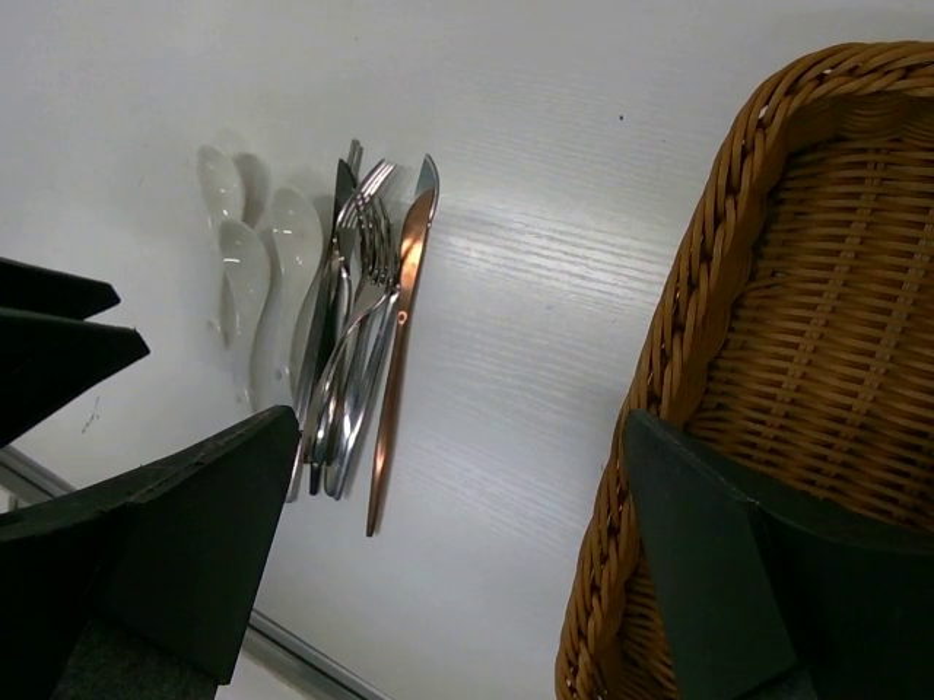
Input: Tell me which way, left or right, the TCP should go for the wicker tray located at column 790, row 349. Tell me briefly.
Output: Hmm, right.
Input: how far forward must the claw go to be level with the wicker tray
Roughly is fine. Tell me briefly.
Output: Something like 8 centimeters.
